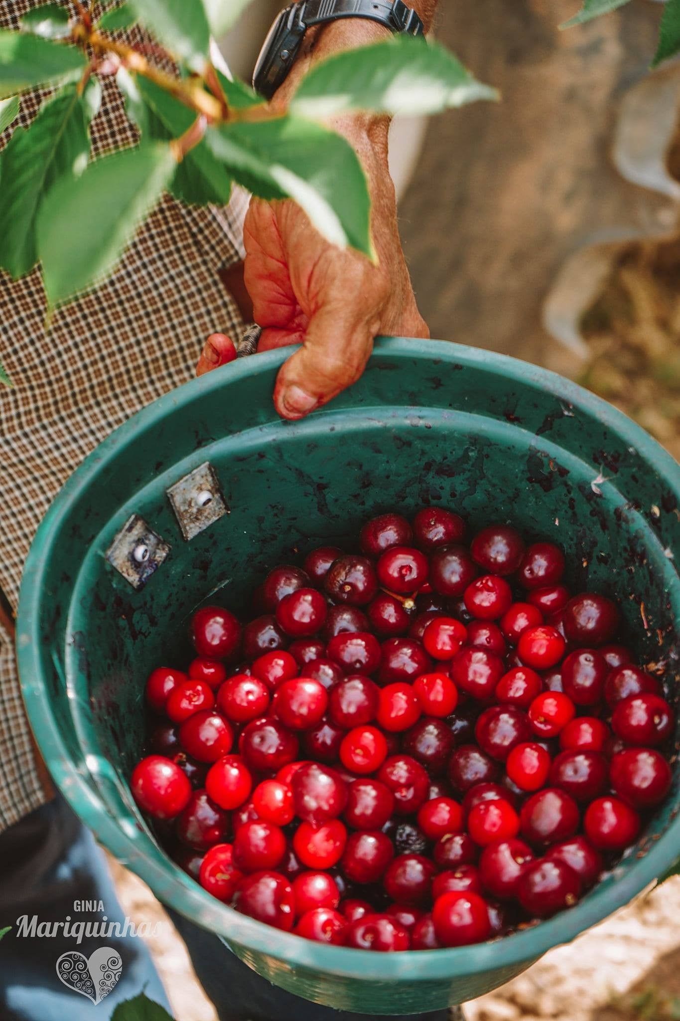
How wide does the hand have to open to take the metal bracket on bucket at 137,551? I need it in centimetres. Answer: approximately 2.4 centimetres
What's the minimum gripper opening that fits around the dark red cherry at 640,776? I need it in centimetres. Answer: approximately 2.0 centimetres
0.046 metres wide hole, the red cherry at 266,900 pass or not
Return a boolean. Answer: true
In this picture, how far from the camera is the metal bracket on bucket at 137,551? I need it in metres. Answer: approximately 0.466 metres
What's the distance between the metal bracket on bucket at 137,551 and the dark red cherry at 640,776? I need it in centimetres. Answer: approximately 20.6 centimetres
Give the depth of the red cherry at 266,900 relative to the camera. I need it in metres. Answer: approximately 0.407 metres
